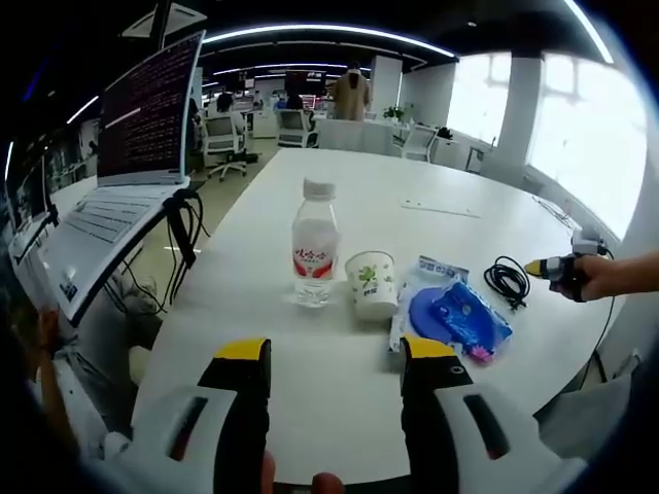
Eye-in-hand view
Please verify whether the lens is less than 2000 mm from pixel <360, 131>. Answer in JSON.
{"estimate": true}
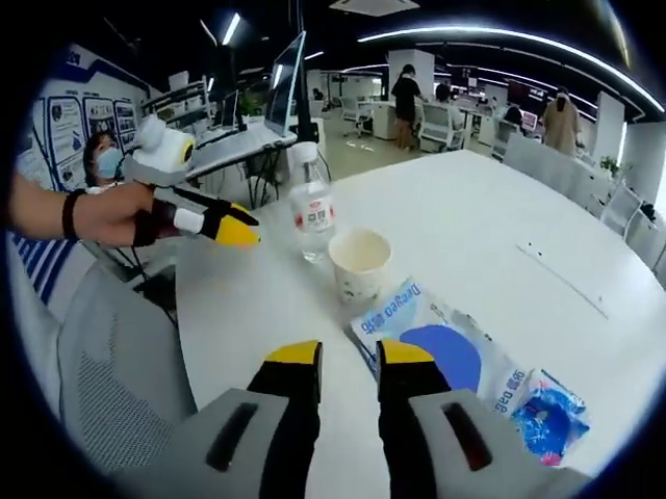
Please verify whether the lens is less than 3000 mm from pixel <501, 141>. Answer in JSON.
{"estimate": true}
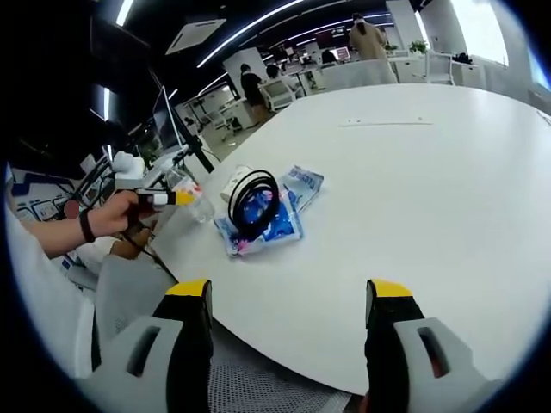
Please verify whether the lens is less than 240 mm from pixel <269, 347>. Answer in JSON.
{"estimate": true}
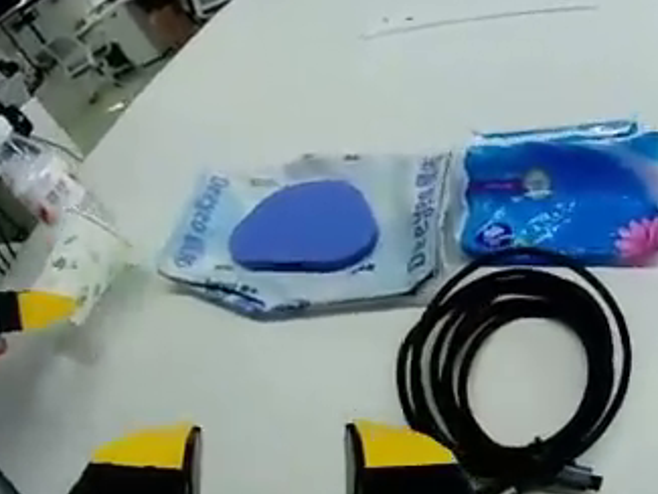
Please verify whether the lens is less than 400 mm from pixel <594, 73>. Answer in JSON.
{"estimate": true}
